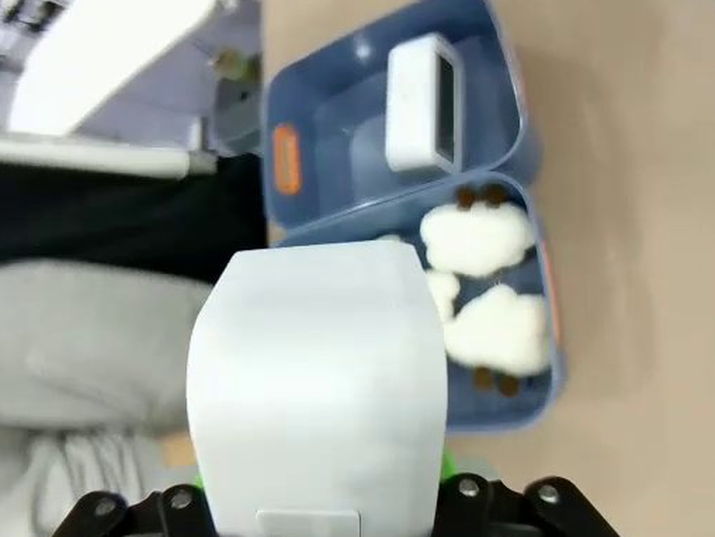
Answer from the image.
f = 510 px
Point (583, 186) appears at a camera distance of 0.440 m.
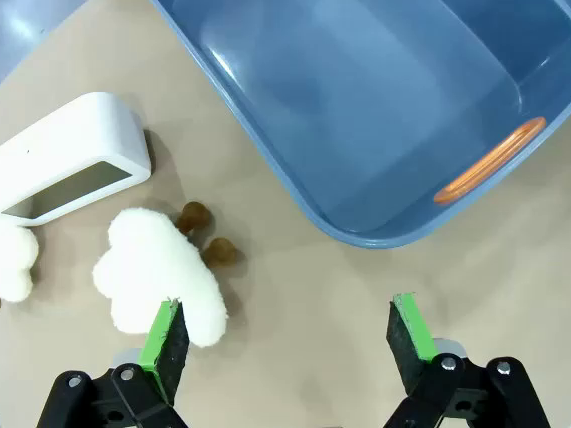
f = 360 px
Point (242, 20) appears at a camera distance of 0.261 m.
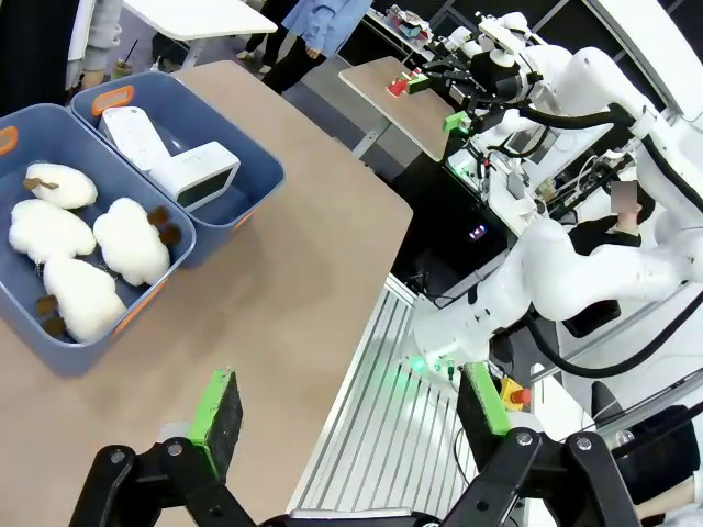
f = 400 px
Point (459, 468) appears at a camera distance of 0.756 m.
